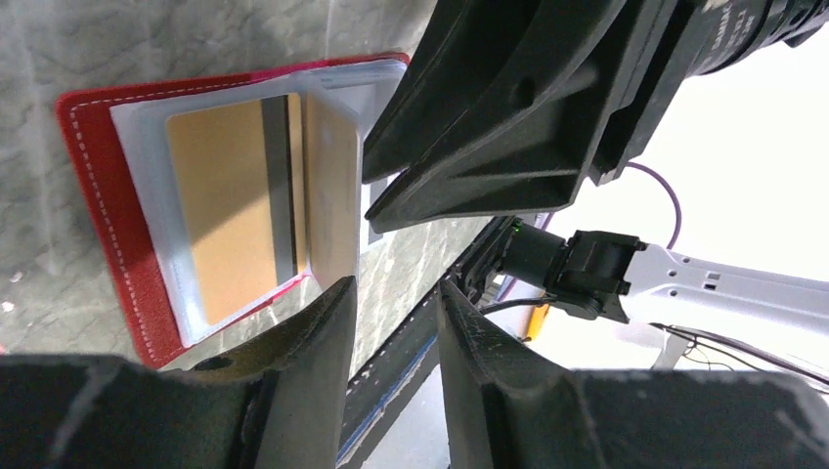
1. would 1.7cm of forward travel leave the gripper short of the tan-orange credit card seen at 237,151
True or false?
True
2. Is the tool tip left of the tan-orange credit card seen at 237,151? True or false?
False
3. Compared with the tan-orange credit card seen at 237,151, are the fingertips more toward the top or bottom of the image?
Bottom
